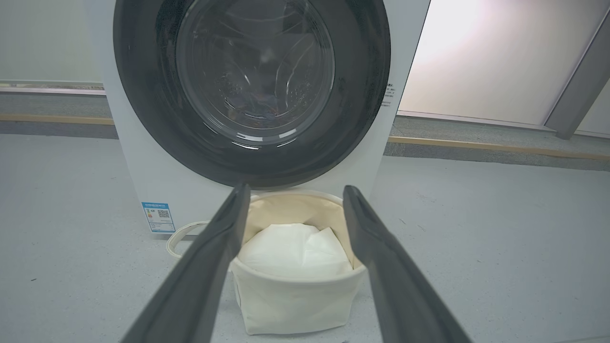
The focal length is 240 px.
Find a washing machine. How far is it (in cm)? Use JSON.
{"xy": [255, 84], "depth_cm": 48.6}
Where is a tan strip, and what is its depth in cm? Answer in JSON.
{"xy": [58, 117], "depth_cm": 115.9}
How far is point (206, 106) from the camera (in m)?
0.501
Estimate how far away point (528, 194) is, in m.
1.107
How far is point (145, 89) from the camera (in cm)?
41.5
